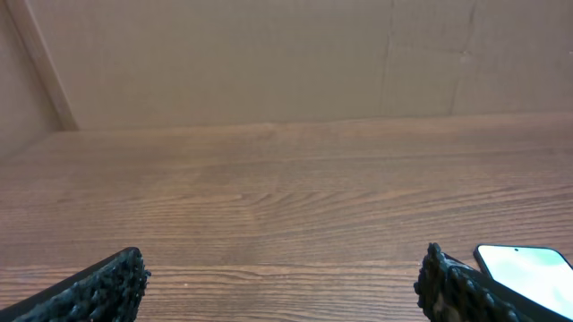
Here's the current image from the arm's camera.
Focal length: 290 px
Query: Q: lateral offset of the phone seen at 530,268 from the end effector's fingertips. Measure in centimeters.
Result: 22.6 centimeters right
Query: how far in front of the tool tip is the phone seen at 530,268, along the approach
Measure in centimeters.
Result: 12.6 centimeters
